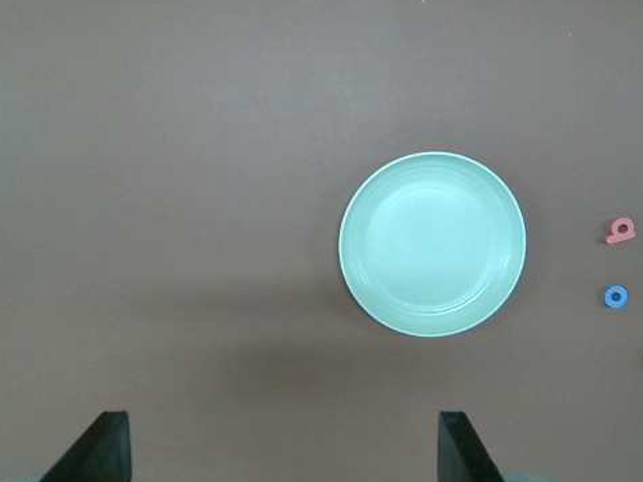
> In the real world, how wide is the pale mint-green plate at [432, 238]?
19.6 centimeters.
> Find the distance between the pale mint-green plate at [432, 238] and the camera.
57.0 centimeters.
